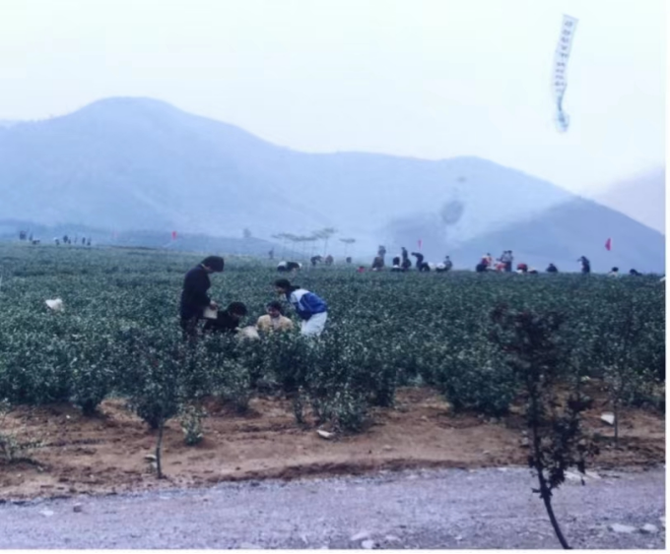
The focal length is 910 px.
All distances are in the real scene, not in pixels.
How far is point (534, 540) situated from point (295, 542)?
1595 mm

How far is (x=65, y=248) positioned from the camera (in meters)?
59.2

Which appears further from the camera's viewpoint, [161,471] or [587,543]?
[161,471]

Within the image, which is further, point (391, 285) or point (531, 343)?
point (391, 285)

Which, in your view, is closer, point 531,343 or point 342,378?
point 531,343

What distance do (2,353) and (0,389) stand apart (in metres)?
1.36

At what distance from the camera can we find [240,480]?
721 centimetres

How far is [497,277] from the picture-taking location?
3453cm

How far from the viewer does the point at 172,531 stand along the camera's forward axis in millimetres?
5953

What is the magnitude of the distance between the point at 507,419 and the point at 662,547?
3121mm

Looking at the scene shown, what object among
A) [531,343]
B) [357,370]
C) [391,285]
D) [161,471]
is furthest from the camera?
[391,285]

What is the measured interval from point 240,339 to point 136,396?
8.98 ft

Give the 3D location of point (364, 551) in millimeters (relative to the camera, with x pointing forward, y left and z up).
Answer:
(5719, -182, -1720)

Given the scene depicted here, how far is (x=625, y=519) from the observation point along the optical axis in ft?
21.5

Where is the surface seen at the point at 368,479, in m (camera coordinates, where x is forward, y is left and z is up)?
(7.29, -0.27, -1.62)

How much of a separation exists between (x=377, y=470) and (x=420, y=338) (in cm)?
510

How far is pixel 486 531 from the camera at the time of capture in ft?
20.1

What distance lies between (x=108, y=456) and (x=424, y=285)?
19.6 meters

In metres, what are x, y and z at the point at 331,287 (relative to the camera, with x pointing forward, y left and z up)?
(25.08, 0.09, -0.30)

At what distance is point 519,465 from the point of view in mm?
7781

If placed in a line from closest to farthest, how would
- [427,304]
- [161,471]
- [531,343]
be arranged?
[531,343] → [161,471] → [427,304]

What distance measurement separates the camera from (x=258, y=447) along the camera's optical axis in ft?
26.6

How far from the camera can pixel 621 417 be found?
956cm
